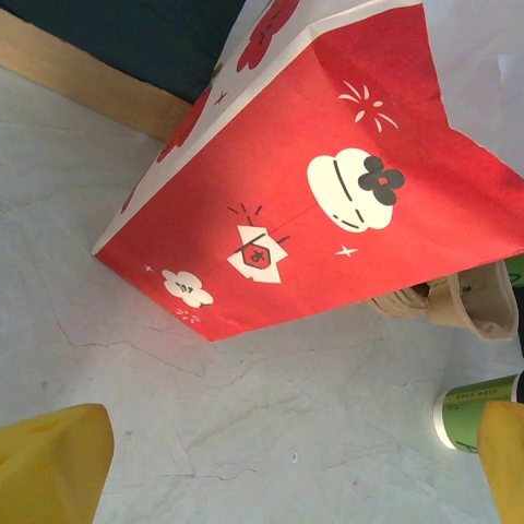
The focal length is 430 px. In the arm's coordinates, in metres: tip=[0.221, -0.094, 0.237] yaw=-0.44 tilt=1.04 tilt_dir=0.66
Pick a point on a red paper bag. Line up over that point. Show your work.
Red paper bag: at (384, 185)
Spot straight below the gripper: (62, 445)
Error right in the image: about 0.045 m
Error up in the image: about 0.084 m
Image right, in the arm's axes = (cos(yaw), sin(yaw)) = (cos(-0.44), sin(-0.44)) = (0.905, -0.426)
Image up, in the arm's axes = (-sin(yaw), cos(yaw)) = (0.426, 0.905)
Move = error right * image right + error up * image up = 0.045 * (0.905, -0.426) + 0.084 * (0.426, 0.905) = (0.077, 0.057) m
Target = tip + move = (0.221, -0.094) + (0.077, 0.057) = (0.298, -0.037) m
Distance to move = sqrt(0.077^2 + 0.057^2) = 0.096 m
Lined up to begin with (within 0.02 m)? 0.096 >= 0.02, so no
